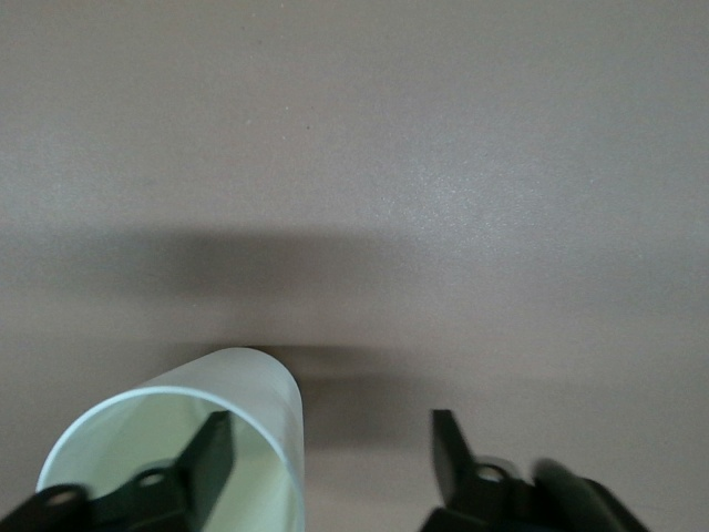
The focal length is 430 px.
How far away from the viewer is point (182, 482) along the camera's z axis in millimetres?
116

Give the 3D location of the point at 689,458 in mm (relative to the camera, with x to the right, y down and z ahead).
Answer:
(158, 91, 202)

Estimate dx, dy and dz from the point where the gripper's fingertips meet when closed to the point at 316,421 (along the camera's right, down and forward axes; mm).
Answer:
(-8, 12, 36)

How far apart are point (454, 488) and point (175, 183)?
163 millimetres

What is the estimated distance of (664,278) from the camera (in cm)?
19.5

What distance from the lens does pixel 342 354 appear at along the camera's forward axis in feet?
0.646

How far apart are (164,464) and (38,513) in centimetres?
7.3

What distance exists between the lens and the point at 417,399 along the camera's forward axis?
7.83 inches

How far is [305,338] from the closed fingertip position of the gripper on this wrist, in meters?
0.044

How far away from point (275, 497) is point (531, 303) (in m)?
0.135

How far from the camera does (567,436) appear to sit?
0.201 m

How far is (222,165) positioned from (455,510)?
0.161 meters

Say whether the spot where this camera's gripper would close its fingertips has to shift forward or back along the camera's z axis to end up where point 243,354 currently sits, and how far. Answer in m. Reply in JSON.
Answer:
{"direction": "forward", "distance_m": 0.019}

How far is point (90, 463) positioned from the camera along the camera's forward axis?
133mm

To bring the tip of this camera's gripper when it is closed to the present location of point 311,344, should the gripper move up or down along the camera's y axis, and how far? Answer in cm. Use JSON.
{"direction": "up", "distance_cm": 2.5}

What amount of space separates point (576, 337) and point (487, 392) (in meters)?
0.048

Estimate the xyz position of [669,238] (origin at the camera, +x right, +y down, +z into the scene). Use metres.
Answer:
(0.143, -0.013, 0.194)

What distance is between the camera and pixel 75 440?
0.401ft

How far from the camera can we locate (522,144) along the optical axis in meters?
0.190

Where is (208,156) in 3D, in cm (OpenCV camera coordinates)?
(-6.6, -4.9, 18.9)

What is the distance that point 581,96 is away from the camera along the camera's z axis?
188 mm

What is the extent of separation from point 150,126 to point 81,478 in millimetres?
140
